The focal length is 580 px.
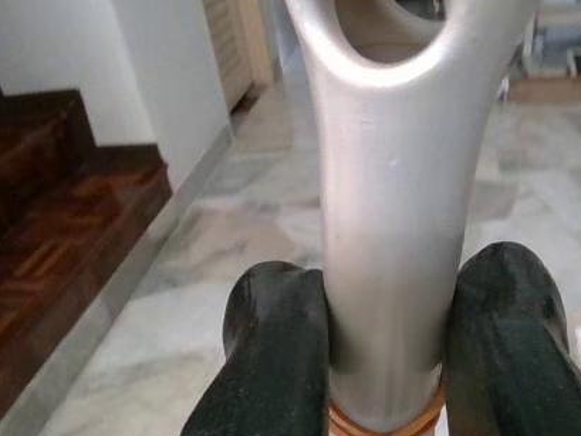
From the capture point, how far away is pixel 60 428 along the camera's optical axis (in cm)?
113.7

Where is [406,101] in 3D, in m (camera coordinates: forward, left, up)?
(0.064, -0.013, 0.013)

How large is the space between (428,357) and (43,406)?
1.22 m

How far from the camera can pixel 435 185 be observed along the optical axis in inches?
2.80

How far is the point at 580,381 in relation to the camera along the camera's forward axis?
2.81 inches

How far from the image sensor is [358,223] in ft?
0.25

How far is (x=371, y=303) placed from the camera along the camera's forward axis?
0.267ft

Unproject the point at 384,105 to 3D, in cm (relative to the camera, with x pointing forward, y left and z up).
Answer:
(6.5, -1.1, 1.2)

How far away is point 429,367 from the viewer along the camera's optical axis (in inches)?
3.62

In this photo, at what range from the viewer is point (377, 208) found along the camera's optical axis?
0.07 meters

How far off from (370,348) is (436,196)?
27 mm

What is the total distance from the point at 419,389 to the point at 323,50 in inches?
2.28

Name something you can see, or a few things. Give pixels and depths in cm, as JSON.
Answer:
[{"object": "broom", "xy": [382, 192], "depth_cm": 7.1}]

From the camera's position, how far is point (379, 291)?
8.0 centimetres
